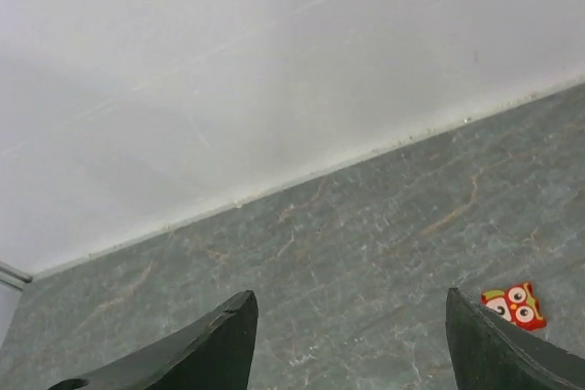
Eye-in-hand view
> Depth to the red owl block, please.
47.1cm
> Please report the left/right offset of the red owl block from the gripper.
17.3cm to the right
